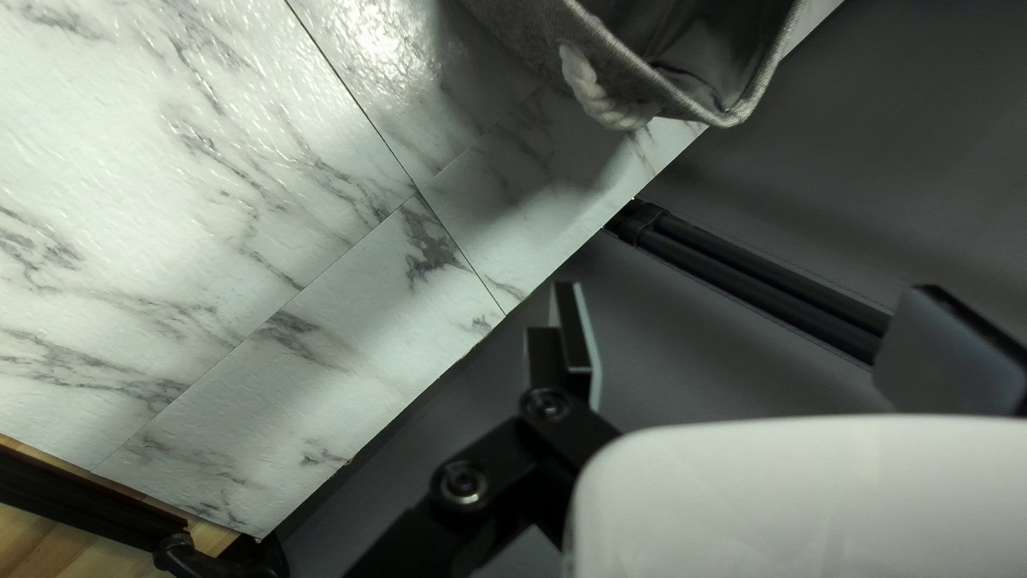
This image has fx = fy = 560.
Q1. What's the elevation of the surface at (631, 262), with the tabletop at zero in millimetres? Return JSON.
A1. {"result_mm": 40}

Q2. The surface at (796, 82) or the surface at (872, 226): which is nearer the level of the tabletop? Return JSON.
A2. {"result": "surface at (796, 82)"}

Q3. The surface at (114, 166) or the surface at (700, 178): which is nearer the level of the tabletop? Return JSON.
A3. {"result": "surface at (114, 166)"}

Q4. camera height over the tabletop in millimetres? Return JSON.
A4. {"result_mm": 346}

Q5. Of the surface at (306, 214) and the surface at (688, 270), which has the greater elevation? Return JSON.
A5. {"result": "surface at (688, 270)"}

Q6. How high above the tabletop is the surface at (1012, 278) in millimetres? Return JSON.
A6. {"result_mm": 266}

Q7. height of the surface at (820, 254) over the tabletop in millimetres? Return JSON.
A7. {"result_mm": 159}

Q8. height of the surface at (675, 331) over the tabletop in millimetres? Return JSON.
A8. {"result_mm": 116}

